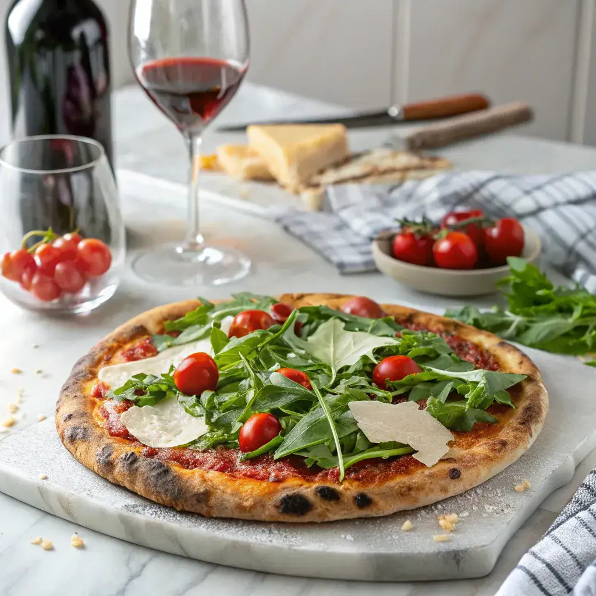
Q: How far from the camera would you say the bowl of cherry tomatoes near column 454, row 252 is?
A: Around 1.059 m.
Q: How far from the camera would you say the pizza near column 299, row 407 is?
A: Around 0.844 m.
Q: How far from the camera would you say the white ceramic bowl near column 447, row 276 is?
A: Around 1.047 m.
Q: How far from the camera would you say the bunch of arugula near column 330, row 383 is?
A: Around 0.860 m.
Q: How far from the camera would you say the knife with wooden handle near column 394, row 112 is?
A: Around 1.449 m.
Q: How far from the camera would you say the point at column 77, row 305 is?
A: Around 1.012 m.
